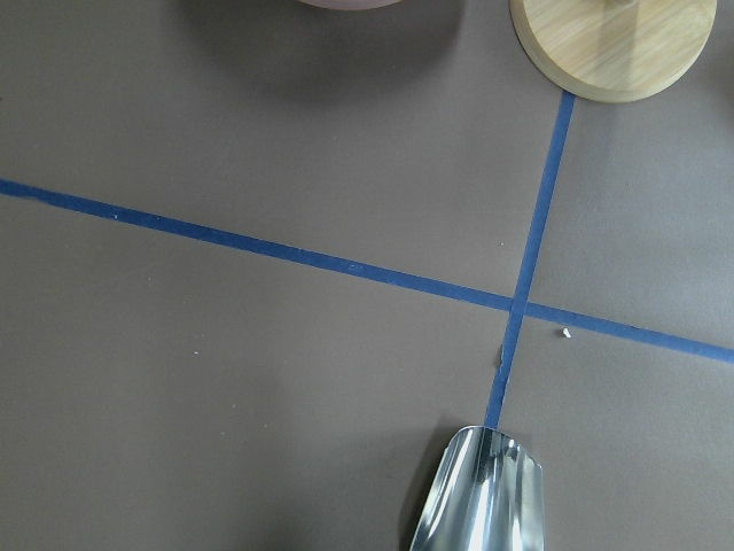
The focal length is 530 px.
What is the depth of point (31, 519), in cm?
35.9
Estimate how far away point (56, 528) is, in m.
0.360
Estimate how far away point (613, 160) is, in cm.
38.6
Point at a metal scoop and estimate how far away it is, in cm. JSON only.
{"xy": [485, 498], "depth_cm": 36.1}
